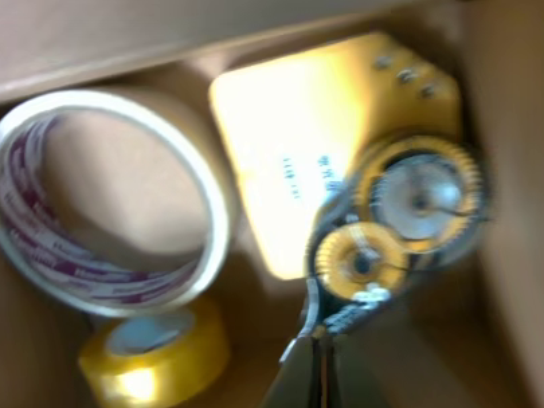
[request] what depth is pixel 447,375 at
(Unit: centimeters) Reply in plain English.
[reply] Somewhere near 15.2 cm.
[request] Pixel 222,26 is it farther from camera than pixel 294,316?
[reply] no
[request] what is distance of pixel 204,120 to the camera
(Unit: centimeters) Reply in plain English.
[reply] I'd estimate 16.5 cm.
[request] What's the z-distance of pixel 231,208 from the camera? (Unit: centimeters) Reply in plain English.
[reply] Its depth is about 16.3 cm.
[request] If you measured from the camera, would pixel 269,354 or pixel 153,388 be closer? Reply in plain English.
[reply] I'd say pixel 153,388.
